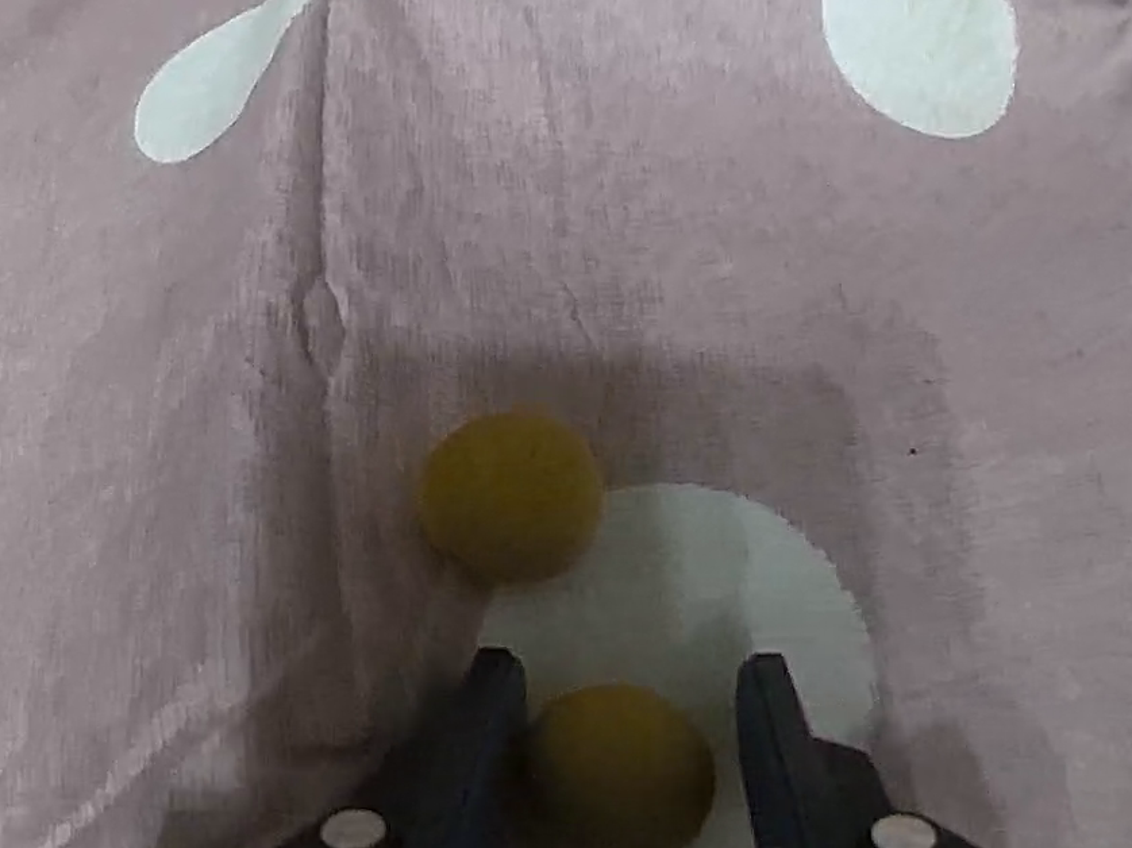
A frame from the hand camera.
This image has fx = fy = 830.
breadth of the small round brownish-yellow fruit at x=509, y=497	3 centimetres
the small round brownish-yellow fruit at x=509, y=497 camera range	12 centimetres
